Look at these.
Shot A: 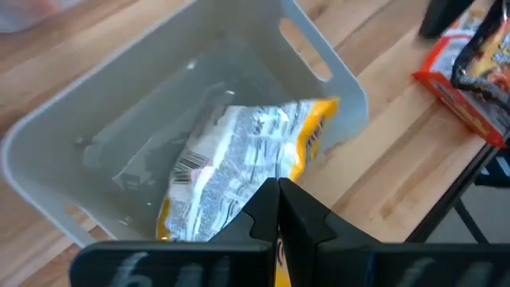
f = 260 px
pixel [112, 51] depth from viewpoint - 21.2 centimetres
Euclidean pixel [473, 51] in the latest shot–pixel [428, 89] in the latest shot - 5.8 centimetres
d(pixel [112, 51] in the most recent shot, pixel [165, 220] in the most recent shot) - 14.5 centimetres
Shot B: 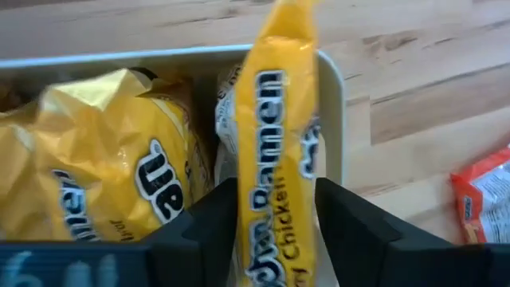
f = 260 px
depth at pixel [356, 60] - 19.5 centimetres
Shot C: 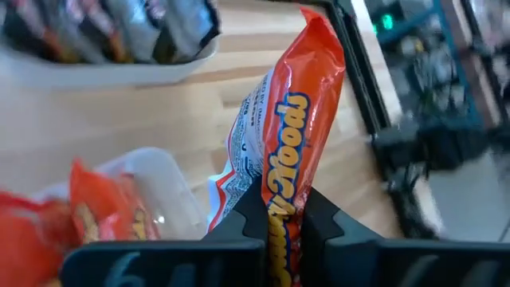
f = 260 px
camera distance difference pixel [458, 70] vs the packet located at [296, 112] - 119.8 centimetres
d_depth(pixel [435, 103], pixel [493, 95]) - 112.4 centimetres
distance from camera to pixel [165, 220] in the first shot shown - 18.0 centimetres
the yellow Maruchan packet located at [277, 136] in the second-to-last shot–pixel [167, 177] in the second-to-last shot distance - 4.5 centimetres
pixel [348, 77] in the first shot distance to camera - 18.9 centimetres
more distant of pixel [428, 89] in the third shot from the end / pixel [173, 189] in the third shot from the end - pixel [428, 89] in the third shot from the end
